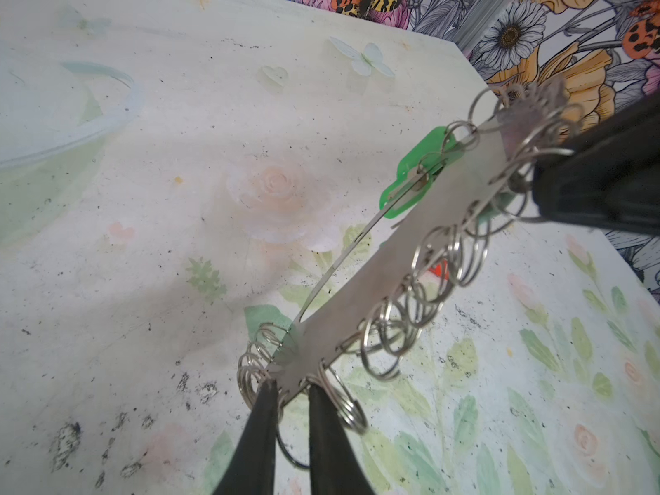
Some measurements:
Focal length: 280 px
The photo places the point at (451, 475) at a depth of 22.2 centimetres.
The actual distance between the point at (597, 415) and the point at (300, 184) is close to 36.9 centimetres.
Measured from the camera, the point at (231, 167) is 24.2 centimetres away.
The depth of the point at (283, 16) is 39.6 centimetres.
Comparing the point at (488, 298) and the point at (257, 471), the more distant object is the point at (488, 298).
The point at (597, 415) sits 32.4 centimetres from the camera.
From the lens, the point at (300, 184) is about 27.2 centimetres away.
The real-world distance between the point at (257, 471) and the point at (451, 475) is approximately 22.1 centimetres.
